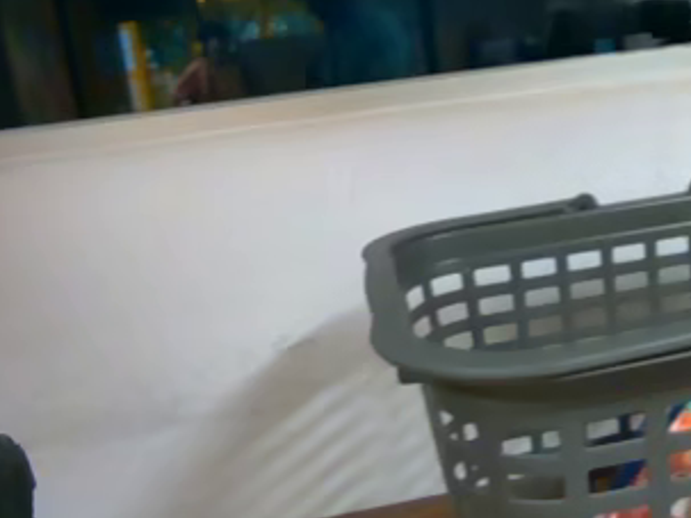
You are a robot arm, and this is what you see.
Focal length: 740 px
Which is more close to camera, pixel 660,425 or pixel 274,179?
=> pixel 660,425
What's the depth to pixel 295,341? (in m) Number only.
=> 0.681
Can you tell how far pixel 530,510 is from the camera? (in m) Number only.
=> 0.309
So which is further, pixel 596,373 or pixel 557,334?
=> pixel 557,334
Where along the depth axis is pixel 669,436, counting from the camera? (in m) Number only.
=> 0.294
